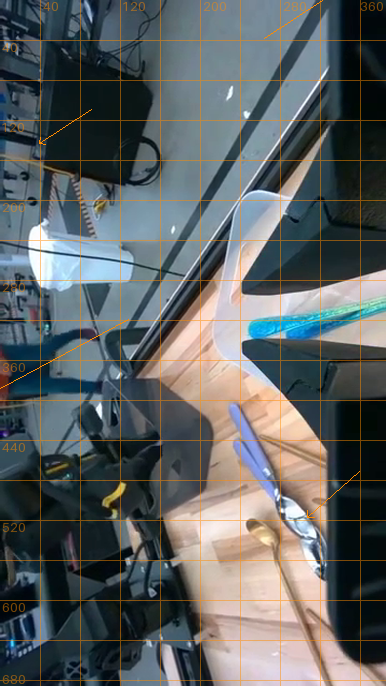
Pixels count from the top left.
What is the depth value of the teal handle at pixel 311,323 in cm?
28.7 centimetres.
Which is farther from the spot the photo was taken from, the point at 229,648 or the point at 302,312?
The point at 229,648.
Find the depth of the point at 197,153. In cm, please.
172.6 centimetres.
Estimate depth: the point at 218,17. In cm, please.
153.4 centimetres.
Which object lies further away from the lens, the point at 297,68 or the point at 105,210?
The point at 105,210.
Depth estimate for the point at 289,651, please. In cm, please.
38.3 centimetres.
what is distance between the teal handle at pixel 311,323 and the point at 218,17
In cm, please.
190.1 centimetres.
